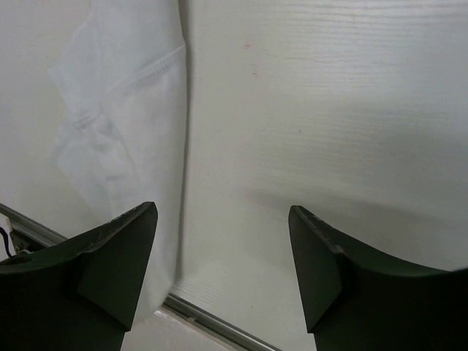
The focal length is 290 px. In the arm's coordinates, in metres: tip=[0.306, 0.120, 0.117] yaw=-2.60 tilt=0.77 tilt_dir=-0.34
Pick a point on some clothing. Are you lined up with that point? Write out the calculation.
Clothing: at (125, 124)
Going straight down, the gripper lands at: (292, 166)
Offset right in the picture ≈ -0.198 m
Offset up in the picture ≈ 0.019 m
Picture right, in the arm's axes = (cos(yaw), sin(yaw)) = (cos(-2.60), sin(-2.60)) = (-0.857, -0.516)
Picture up, in the arm's axes = (-sin(yaw), cos(yaw)) = (0.516, -0.857)
Move = offset right × picture right + offset up × picture up = -0.198 × (-0.857, -0.516) + 0.019 × (0.516, -0.857) = (0.179, 0.086) m
Goal = tip + move = (0.306, 0.120) + (0.179, 0.086) = (0.485, 0.206) m
Distance to move = √(0.179² + 0.086²) = 0.199 m
Lined up (within 0.02 m)? 0.199 ≥ 0.02, so no
